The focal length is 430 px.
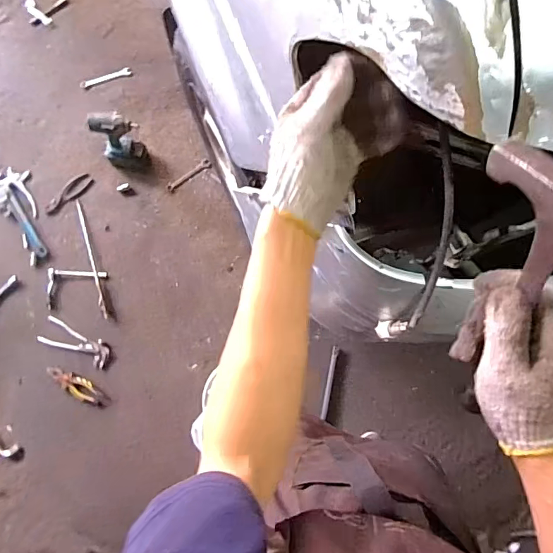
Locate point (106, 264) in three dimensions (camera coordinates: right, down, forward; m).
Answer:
(-0.613, -0.042, 1.563)

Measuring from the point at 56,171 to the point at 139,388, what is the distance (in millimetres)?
881

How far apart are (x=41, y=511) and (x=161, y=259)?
0.93 m

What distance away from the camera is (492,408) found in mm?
327

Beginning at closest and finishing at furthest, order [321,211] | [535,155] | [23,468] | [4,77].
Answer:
[535,155], [321,211], [23,468], [4,77]

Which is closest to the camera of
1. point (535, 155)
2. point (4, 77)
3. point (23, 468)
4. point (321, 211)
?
point (535, 155)

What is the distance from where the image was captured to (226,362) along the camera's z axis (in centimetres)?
36.9

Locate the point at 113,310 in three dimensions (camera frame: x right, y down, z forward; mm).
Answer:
(-569, 119, 1507)

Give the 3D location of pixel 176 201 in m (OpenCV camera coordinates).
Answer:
(-0.368, -0.277, 1.594)

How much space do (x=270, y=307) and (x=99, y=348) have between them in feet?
4.22

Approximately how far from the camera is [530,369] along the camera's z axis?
30.8 cm

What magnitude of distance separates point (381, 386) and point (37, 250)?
1.31m

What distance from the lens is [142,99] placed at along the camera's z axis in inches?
68.16

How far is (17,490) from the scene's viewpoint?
143.3 cm

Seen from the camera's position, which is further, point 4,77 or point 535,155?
point 4,77

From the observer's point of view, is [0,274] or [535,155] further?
[0,274]

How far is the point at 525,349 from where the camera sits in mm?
306

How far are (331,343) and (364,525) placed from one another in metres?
1.11

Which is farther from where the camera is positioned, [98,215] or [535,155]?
[98,215]

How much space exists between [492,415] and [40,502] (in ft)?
5.27

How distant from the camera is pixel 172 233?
1.56 metres

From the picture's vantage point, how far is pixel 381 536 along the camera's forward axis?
0.36 metres

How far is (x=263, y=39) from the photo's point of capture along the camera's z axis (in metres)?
0.45
